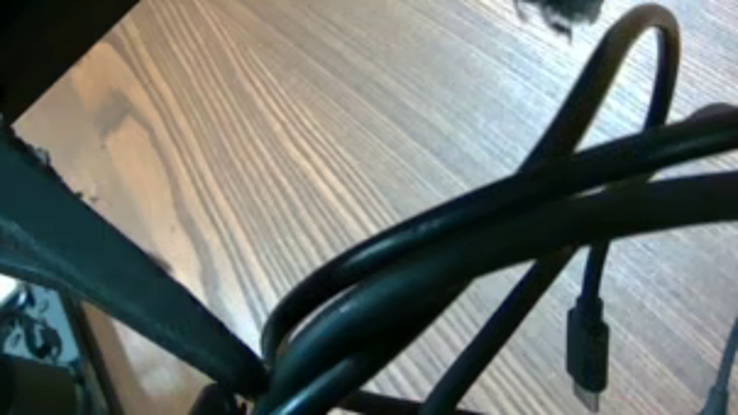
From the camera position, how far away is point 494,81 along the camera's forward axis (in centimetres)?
46.3

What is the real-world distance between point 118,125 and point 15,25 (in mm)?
560

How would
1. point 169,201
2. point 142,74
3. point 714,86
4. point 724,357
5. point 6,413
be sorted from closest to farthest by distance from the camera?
point 724,357, point 714,86, point 6,413, point 169,201, point 142,74

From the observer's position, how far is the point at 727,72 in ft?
1.292

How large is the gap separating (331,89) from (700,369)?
0.920ft

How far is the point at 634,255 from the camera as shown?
1.272 feet

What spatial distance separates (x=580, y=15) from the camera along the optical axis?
0.334ft

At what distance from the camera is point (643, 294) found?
1.247 ft

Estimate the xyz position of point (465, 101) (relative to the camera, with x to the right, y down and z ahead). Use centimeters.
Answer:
(5.4, -6.3, 46.9)

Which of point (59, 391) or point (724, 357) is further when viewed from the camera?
point (59, 391)

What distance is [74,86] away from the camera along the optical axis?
0.726m

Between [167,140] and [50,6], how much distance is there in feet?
1.628

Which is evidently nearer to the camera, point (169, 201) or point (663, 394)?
point (663, 394)

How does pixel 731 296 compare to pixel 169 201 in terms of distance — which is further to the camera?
pixel 169 201

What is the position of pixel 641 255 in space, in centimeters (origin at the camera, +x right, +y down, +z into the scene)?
(12.3, 2.1, 38.7)

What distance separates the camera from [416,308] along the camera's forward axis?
0.245 ft

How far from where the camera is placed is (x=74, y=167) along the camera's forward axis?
675 mm

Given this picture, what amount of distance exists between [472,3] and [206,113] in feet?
0.734

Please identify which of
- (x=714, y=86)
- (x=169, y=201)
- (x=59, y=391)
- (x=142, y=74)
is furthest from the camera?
(x=142, y=74)

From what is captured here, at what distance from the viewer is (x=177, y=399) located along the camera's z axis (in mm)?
513

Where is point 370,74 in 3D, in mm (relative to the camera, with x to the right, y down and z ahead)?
(0, -87, 517)

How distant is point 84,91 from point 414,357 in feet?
1.465

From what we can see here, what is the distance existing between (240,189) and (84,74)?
0.277 m
